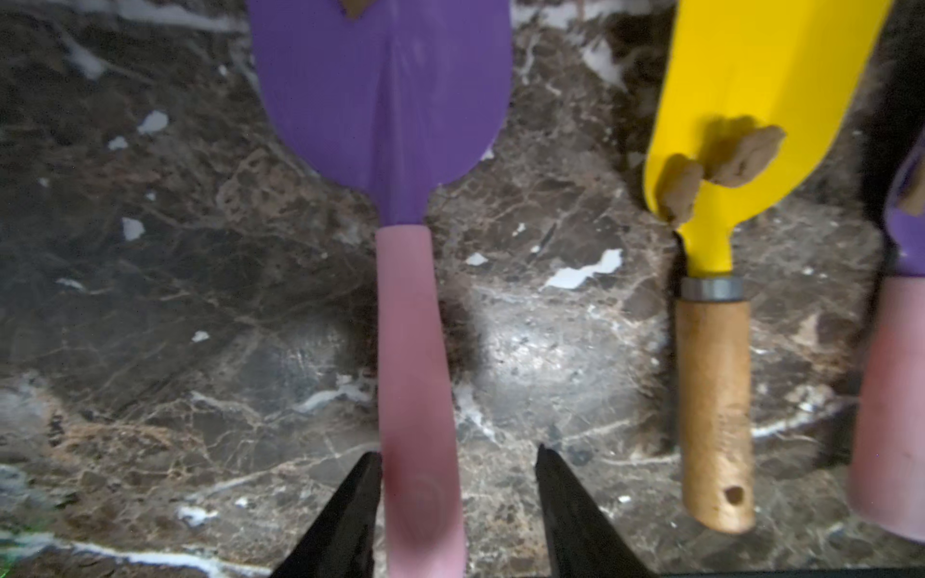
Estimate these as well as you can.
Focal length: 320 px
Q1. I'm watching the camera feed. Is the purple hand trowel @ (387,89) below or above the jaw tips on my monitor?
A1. Above

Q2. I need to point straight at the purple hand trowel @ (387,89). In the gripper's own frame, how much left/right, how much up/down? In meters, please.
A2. 0.020 meters to the left; 0.092 meters up

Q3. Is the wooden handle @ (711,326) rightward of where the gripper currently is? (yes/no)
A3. Yes

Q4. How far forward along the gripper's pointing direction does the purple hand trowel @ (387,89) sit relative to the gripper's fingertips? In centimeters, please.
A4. 4.9 centimeters

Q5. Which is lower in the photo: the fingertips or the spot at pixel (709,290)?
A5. The fingertips

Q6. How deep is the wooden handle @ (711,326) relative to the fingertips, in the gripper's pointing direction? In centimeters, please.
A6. 3.3 centimeters

